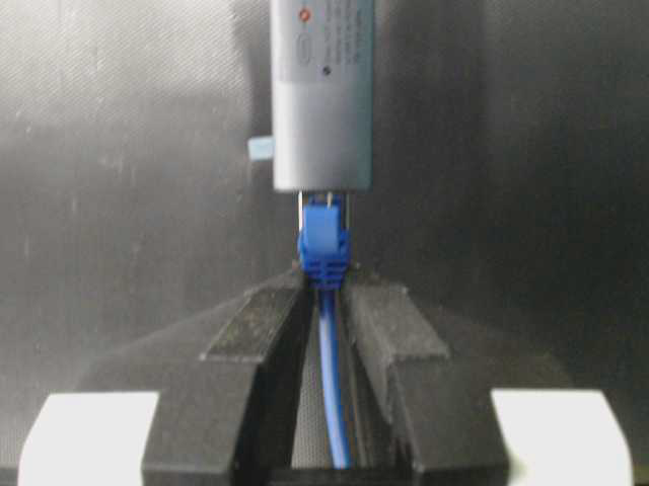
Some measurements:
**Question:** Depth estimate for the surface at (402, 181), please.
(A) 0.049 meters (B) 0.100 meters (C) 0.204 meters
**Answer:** (C) 0.204 meters

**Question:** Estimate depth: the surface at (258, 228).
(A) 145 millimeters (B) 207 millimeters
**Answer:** (B) 207 millimeters

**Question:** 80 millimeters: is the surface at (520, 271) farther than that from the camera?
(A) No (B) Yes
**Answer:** (B) Yes

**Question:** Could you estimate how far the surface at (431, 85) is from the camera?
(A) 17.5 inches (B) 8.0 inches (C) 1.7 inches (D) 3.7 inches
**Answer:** (B) 8.0 inches

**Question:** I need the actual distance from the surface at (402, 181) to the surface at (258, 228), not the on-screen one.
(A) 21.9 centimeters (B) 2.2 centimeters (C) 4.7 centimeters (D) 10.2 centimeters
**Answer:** (C) 4.7 centimeters

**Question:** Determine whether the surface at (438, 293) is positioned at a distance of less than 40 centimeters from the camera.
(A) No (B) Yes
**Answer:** (B) Yes

